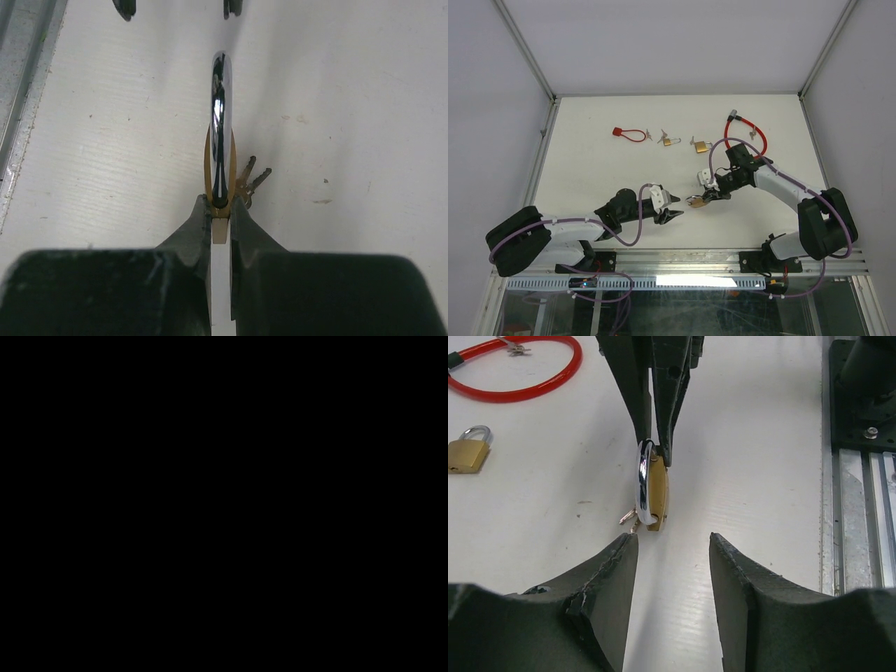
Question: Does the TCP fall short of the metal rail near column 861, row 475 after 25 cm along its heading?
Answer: no

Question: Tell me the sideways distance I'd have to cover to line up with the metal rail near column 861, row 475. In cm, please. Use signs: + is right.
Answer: 19.4

